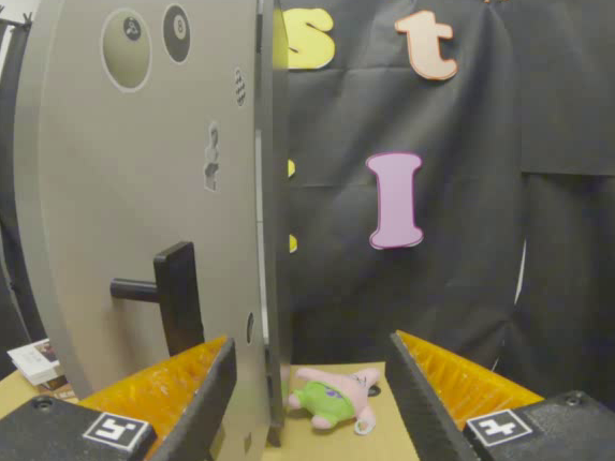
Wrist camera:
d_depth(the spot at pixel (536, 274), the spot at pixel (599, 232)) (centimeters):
19.1
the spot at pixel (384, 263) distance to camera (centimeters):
93.8
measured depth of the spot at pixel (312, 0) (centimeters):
82.6
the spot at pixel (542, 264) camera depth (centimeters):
85.0
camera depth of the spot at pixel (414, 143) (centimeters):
86.6
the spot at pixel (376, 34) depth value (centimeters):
83.0
